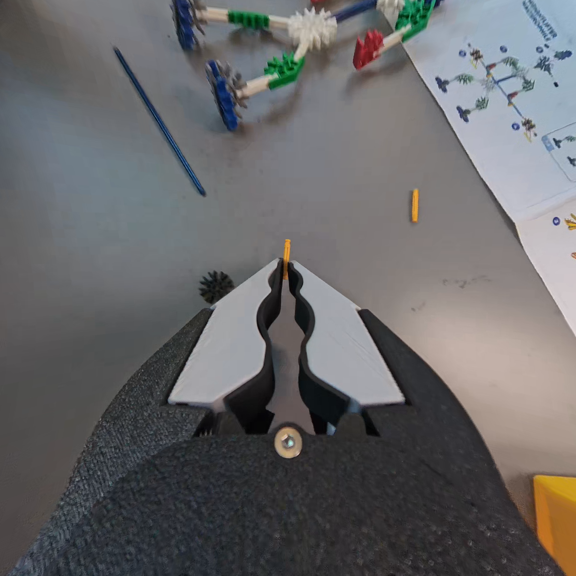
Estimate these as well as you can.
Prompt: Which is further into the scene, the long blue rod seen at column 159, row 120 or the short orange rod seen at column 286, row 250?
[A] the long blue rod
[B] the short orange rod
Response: A

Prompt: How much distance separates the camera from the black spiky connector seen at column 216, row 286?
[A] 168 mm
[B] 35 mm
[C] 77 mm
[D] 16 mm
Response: A

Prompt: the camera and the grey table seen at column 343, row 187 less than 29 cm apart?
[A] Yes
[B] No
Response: A

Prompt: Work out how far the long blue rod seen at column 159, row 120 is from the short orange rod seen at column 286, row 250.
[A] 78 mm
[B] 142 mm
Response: B

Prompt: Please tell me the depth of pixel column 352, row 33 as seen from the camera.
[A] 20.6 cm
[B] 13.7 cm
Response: A

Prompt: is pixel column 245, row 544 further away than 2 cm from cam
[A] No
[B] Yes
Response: B

